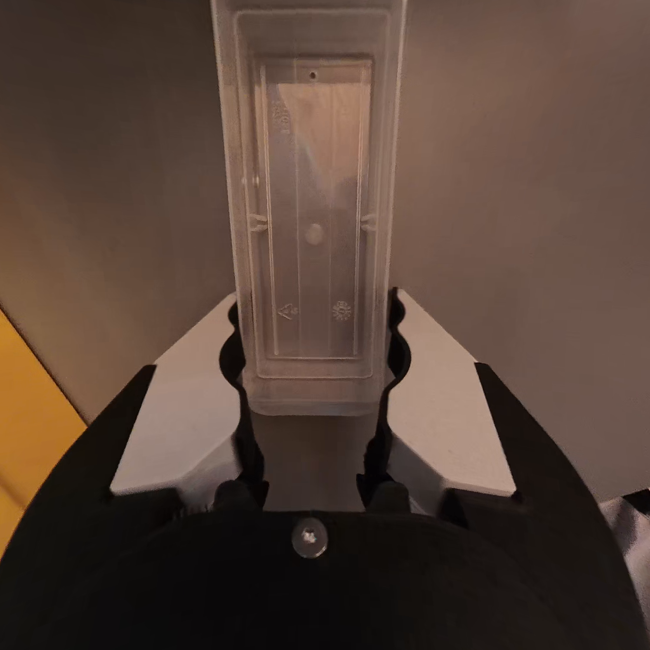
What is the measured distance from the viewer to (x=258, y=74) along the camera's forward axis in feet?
0.403

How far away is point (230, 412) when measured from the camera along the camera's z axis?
0.249 ft

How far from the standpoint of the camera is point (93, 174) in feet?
0.447

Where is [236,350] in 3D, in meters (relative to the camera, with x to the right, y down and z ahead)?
(-0.031, 0.009, 0.107)

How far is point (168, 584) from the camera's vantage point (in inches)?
1.79

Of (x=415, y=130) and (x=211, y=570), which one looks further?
(x=415, y=130)

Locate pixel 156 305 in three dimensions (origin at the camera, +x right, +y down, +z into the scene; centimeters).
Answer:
(-8.4, -1.0, 15.4)

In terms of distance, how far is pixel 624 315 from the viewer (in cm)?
15.6

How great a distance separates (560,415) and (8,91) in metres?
0.301

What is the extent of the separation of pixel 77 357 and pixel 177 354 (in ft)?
0.357

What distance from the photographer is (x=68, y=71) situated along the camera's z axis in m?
0.125

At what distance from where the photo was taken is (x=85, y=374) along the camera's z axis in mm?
164

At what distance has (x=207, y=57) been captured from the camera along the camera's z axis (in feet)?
0.408

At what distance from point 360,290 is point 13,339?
6.80 inches

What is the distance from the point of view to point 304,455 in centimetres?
18.0

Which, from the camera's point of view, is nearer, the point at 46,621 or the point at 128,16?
the point at 46,621

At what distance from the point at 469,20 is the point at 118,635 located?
0.197 meters

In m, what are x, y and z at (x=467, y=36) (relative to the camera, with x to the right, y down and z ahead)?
(0.056, -0.114, 0.123)

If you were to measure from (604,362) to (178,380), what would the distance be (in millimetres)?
199

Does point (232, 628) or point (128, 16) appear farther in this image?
point (128, 16)

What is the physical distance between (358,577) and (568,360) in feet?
0.553
